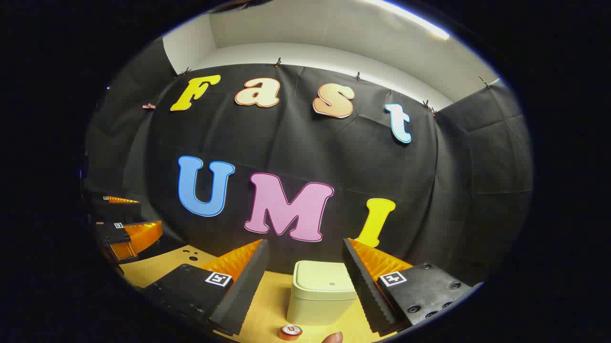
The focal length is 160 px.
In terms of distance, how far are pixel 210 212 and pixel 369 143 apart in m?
0.808

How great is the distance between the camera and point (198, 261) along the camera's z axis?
0.548 metres

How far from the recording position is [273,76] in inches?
24.54

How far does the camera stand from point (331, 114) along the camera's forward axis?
63.5 cm

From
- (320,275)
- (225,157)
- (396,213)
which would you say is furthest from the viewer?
(396,213)

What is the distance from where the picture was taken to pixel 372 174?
2.070 ft

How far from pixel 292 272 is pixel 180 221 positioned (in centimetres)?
68.9

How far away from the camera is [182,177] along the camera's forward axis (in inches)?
21.26

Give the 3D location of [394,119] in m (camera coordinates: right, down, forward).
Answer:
(0.467, -0.344, 0.659)

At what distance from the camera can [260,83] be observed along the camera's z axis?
2.034ft

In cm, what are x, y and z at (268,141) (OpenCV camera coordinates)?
(-16.0, -16.9, 60.8)

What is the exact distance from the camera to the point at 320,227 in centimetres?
62.2

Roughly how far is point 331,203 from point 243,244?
1.570 ft

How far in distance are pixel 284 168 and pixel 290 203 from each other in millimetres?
162

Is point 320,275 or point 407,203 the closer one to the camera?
point 320,275

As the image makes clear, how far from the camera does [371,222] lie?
630 mm

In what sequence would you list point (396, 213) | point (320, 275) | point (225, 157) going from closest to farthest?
point (320, 275) < point (225, 157) < point (396, 213)

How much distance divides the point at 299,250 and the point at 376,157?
60.4 centimetres

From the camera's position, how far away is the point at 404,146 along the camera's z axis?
654 mm

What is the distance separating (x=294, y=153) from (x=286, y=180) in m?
0.132

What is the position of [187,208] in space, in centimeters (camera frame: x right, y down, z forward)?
(-58.3, 17.8, 56.0)

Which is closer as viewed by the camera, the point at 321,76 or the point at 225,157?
the point at 225,157
